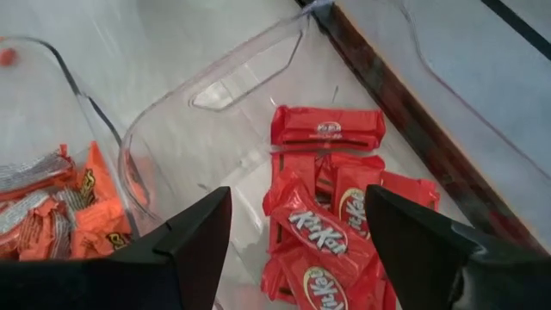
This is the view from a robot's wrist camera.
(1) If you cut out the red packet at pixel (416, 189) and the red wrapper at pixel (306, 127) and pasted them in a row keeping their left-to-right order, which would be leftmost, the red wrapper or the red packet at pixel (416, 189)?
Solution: the red wrapper
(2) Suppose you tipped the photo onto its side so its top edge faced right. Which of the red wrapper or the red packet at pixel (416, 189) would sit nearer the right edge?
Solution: the red wrapper
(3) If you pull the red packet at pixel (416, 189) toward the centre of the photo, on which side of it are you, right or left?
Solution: left
